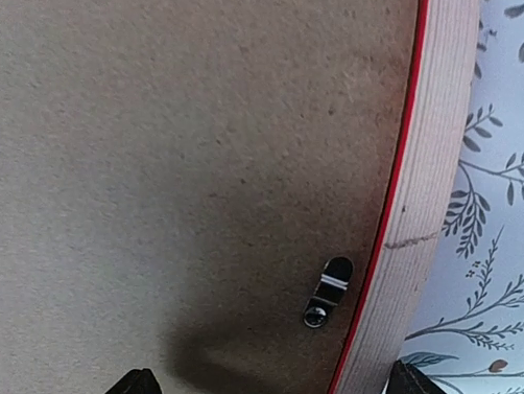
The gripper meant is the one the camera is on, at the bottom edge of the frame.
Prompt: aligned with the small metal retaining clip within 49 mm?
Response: yes

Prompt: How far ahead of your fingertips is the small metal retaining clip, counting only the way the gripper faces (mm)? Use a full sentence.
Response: The gripper's remaining advance to be level with the small metal retaining clip is 23 mm.

